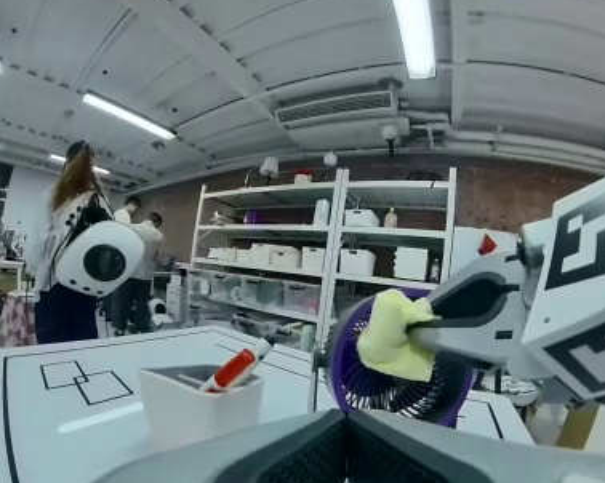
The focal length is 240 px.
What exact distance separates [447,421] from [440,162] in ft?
9.683

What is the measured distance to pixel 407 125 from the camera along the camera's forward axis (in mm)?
2290

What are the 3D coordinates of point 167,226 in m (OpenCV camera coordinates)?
(-2.689, -0.368, 4.720)

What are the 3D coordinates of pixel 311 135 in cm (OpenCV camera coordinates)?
(8.0, -128.2, 289.8)

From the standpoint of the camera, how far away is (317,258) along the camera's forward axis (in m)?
2.343

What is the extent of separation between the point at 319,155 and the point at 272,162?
76.1 centimetres

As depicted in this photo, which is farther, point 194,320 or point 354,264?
point 194,320

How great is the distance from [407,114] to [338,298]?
2000 millimetres

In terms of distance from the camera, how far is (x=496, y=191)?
2157 mm

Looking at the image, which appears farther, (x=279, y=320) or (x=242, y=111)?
(x=242, y=111)

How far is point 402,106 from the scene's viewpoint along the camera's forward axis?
2396 millimetres

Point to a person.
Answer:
(74, 240)

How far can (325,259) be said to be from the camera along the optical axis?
7.390ft

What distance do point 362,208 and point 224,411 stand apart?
281.4cm

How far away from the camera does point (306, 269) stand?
2370mm

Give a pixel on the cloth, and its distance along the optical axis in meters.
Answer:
(391, 331), 0.186 meters

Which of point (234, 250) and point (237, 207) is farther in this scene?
point (237, 207)

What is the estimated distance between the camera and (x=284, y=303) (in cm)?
241.7

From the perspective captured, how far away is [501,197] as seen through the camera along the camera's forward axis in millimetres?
2122
